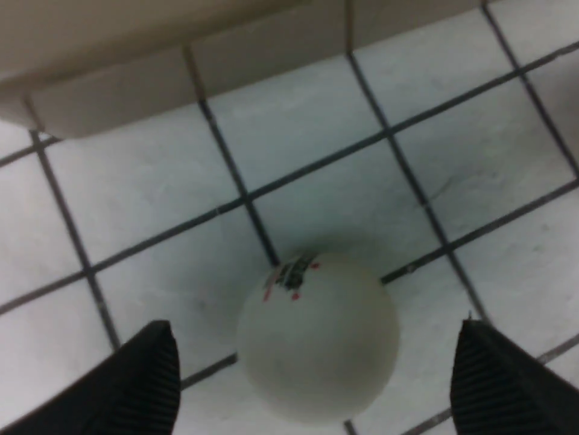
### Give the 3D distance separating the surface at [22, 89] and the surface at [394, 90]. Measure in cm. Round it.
12

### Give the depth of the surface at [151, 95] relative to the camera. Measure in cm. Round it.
15

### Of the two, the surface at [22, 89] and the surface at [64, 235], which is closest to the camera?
surface at [22, 89]

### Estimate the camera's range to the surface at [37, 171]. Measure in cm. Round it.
16

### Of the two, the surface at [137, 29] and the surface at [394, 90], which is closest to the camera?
surface at [137, 29]

